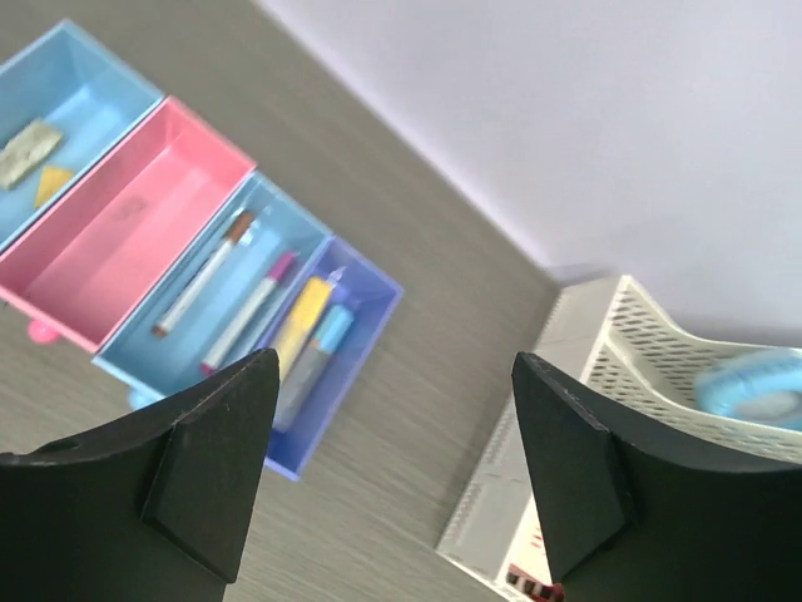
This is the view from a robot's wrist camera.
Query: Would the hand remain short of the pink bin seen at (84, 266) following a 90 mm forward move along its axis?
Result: yes
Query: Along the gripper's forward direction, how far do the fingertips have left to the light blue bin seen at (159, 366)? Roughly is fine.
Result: Roughly 116 mm.
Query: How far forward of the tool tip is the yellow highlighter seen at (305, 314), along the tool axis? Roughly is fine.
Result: The yellow highlighter seen at (305, 314): 172 mm.
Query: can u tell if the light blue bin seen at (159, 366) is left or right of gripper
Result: For the light blue bin seen at (159, 366), it's left.
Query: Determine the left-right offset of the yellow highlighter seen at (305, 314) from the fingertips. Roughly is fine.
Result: 80 mm to the left, more or less.
